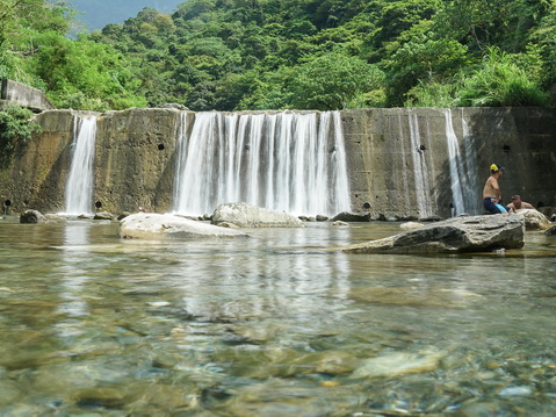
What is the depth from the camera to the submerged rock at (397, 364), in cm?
154.6
